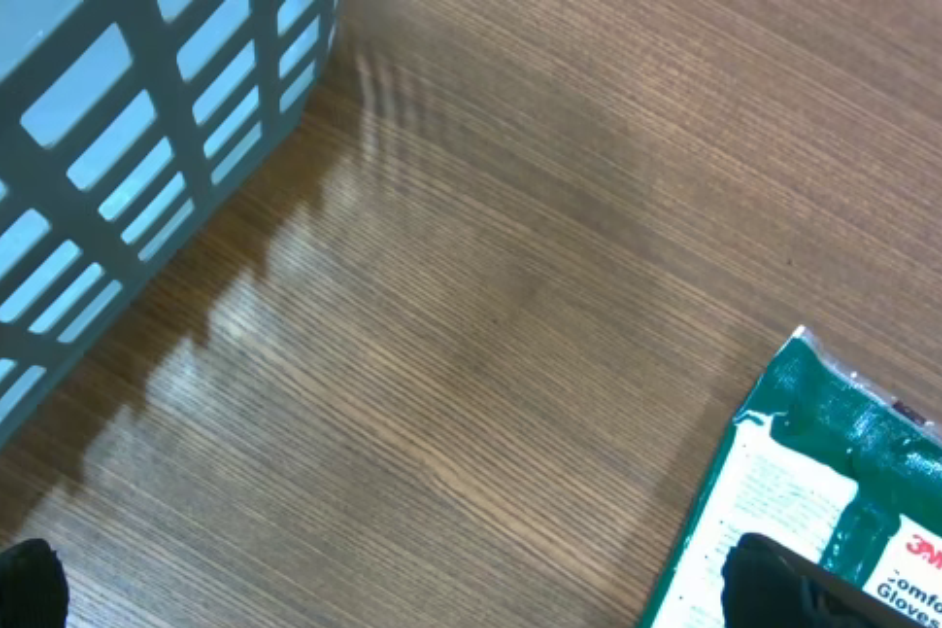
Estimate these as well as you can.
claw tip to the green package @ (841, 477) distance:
24.5 cm.
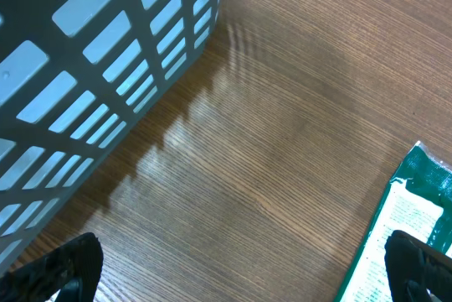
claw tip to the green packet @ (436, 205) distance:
24.6 cm.
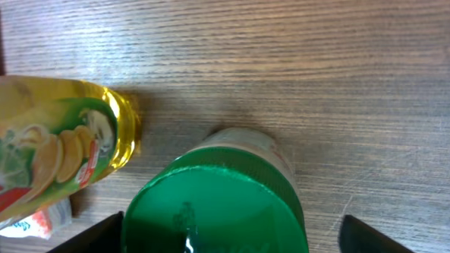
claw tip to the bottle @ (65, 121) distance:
9.0 cm.
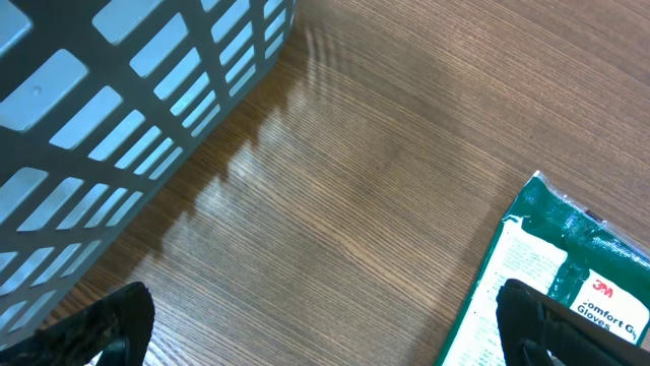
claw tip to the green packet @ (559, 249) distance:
24.7 cm.
